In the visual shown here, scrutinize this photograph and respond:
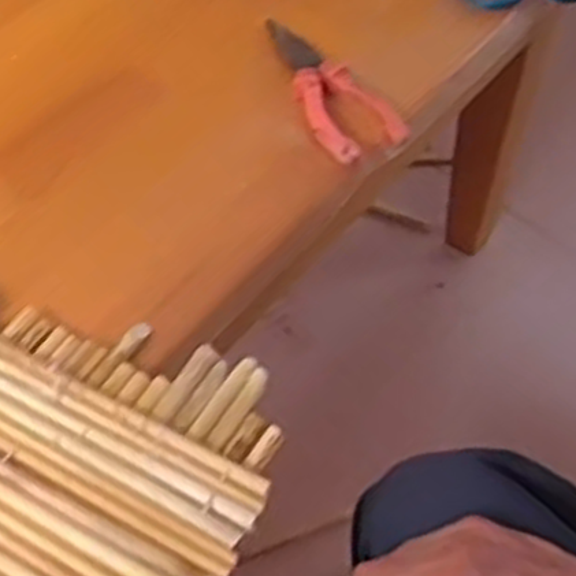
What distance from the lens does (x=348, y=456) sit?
1063 millimetres

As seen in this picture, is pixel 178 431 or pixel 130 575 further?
pixel 178 431

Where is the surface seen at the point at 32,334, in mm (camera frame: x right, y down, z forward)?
(-142, 26, 547)

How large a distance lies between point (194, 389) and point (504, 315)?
57.9 cm

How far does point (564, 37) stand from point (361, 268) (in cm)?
33.4

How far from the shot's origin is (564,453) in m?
1.049

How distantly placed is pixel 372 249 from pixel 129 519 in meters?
0.645

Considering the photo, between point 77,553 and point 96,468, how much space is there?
4.1 centimetres

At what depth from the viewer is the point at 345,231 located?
1099 millimetres

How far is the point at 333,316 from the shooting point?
3.571 ft

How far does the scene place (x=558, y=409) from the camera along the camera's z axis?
3.404ft

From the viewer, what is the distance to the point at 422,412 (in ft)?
3.514

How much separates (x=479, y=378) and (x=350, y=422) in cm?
13.7

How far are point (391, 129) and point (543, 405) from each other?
0.493m

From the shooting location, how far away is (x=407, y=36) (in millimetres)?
733

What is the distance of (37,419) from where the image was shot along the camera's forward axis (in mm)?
512

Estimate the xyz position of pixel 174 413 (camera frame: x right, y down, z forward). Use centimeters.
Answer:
(-6.0, 6.4, 53.1)

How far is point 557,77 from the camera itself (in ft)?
3.660

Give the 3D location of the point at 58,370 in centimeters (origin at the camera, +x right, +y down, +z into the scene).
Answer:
(-12.3, 4.3, 53.1)
